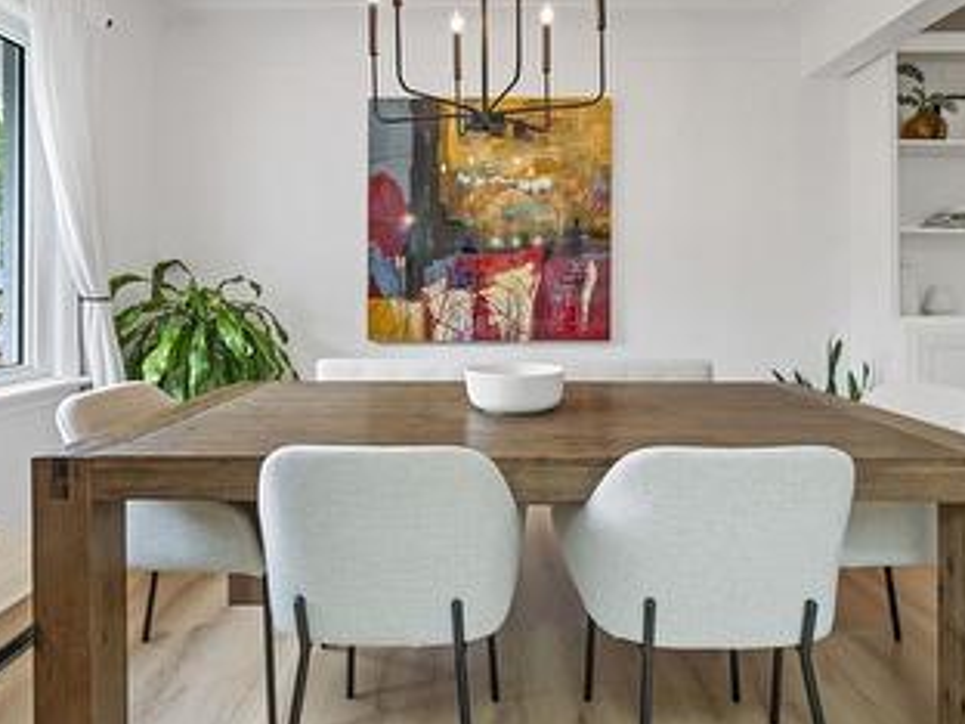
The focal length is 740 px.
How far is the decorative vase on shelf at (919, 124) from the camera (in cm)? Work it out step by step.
Opposite edges: (897, 125), (946, 125)
Real size ≈ 22.9 cm
Size in pixels = 946 − 897 = 49 px
Distance from the camera = focal length × real size ÷ size in pixels = 740 × 22.9 ÷ 49 = 345.8 cm
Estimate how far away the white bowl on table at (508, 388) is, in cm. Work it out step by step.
Opposite edges: (465, 388), (564, 388)
Real size ≈ 25.5 cm
Size in pixels = 564 − 465 = 99 px
Distance from the camera = focal length × real size ÷ size in pixels = 740 × 25.5 ÷ 99 = 190.6 cm
